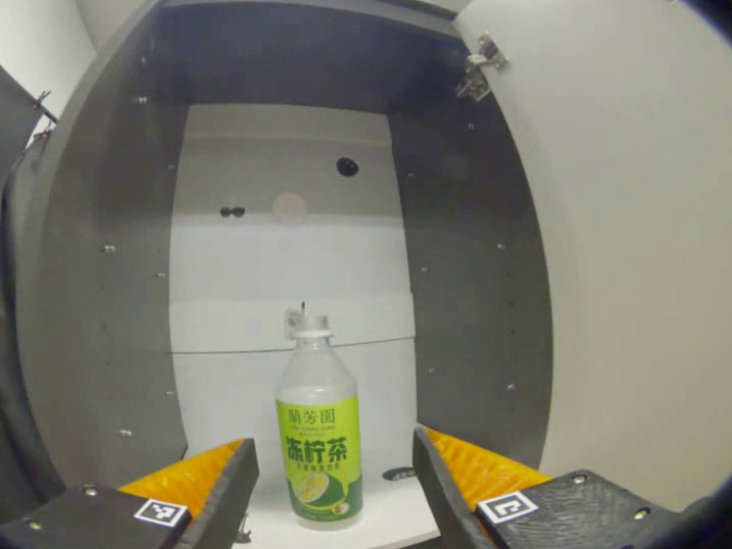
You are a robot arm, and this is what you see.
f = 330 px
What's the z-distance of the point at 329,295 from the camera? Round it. Approximately 18 inches.
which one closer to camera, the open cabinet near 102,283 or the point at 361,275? Should be the open cabinet near 102,283.
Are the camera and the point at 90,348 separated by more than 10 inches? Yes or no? No.
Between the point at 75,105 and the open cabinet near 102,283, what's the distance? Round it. 6 inches
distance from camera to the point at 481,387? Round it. 13 inches.
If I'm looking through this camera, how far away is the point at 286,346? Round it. Roughly 16 inches from the viewpoint.
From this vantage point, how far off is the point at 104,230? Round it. I'd say 7 inches.
